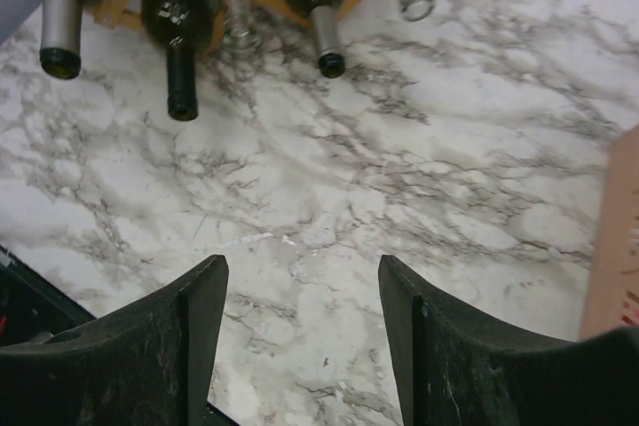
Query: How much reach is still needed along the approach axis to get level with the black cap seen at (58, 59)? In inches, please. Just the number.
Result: 8.4
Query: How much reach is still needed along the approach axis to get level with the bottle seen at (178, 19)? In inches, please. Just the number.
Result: 12.7
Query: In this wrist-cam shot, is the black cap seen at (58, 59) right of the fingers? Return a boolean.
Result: false
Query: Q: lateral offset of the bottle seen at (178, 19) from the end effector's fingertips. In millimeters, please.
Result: 136 to the left
